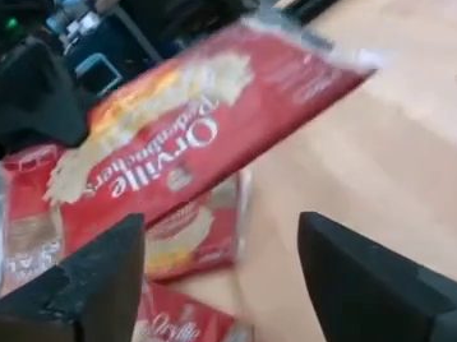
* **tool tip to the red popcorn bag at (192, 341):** 22.1cm
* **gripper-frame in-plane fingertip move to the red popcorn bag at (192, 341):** left by 0.3cm, down by 17.3cm
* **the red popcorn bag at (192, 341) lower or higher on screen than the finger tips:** lower
